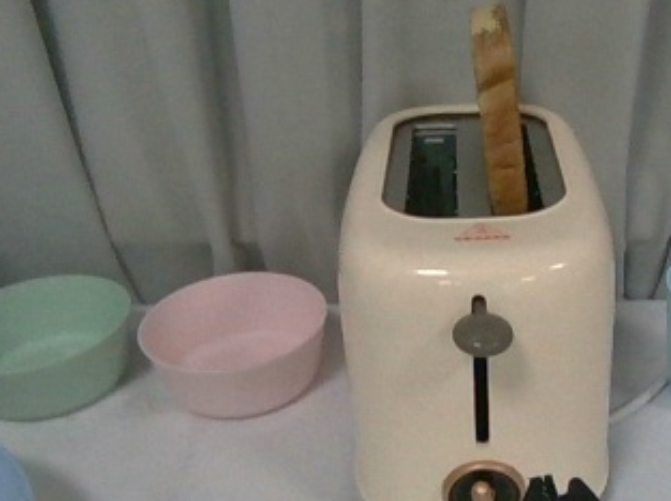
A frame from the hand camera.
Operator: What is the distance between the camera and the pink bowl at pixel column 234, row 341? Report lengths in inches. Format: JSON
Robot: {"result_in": 23.2}
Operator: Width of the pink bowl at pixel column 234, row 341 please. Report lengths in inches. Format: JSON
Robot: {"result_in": 4.5}
